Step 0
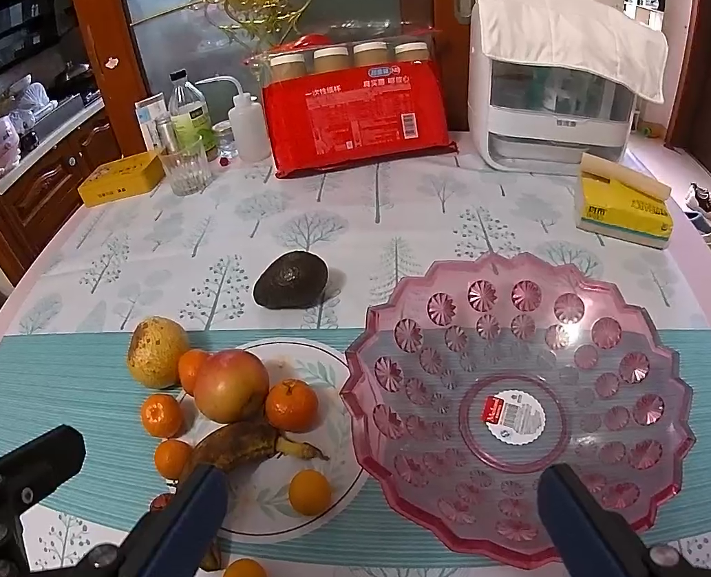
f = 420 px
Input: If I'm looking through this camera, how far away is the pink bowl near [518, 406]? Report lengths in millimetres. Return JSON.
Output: {"answer_mm": 332}
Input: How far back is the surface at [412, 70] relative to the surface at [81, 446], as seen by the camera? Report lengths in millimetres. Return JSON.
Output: {"answer_mm": 485}
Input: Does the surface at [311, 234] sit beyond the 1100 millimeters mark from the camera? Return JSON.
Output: {"answer": false}
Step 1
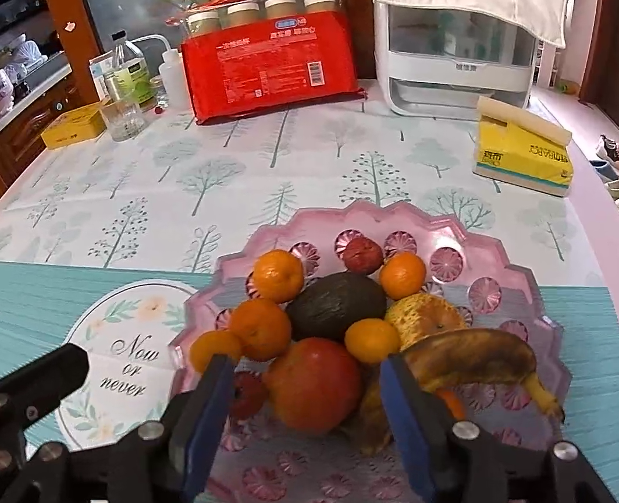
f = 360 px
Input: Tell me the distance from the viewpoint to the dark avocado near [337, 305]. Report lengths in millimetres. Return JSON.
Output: {"answer_mm": 254}
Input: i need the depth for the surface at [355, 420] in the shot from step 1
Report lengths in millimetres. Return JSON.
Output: {"answer_mm": 213}
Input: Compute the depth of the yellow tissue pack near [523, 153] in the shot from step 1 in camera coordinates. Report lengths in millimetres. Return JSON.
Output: {"answer_mm": 374}
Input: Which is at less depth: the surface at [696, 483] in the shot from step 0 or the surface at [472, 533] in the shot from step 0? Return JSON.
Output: {"answer": "surface at [472, 533] in the shot from step 0"}
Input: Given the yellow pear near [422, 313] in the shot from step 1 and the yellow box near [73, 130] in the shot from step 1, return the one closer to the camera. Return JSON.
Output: {"answer": "yellow pear"}
